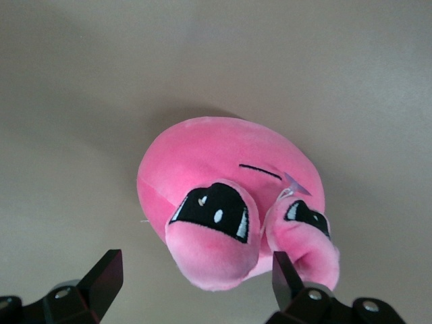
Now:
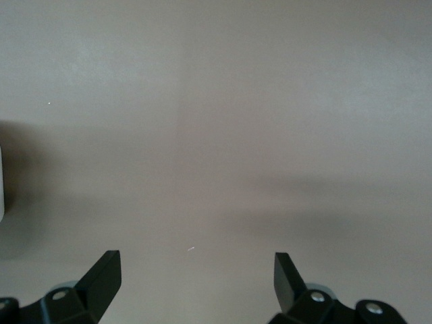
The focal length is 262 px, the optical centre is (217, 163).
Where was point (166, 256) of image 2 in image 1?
[107, 218]
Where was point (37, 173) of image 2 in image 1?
out of view
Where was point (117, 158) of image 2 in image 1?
[71, 54]
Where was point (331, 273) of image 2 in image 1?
hidden
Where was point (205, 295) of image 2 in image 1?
[143, 280]
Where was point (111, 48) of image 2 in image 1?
out of view
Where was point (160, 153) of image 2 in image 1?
[143, 73]
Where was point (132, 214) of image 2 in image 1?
[74, 148]
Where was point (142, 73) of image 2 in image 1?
out of view
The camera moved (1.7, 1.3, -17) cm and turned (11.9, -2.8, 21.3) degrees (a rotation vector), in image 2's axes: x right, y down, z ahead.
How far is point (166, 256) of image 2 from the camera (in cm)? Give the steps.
Match in image 1: (107, 218)
Lens distortion: small
With the camera's turn undone = (107, 218) rotated by (-11.9, 2.8, -21.3) degrees = (153, 313)
Disparity in y = 313 - 256 = 57 px
Pixels from centre = 313 - 163 = 150 px
Depth = (focal length * move down - pixels from centre * move ahead) / disparity = (262 * 1.3 - 150 * (-17)) / 57 = (340.6 - (-2550)) / 57 = 2890.6 / 57 = 50.7 cm
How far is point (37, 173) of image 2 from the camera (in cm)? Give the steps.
Match in image 1: out of view, so can't triangulate
Depth ~ 47.0 cm
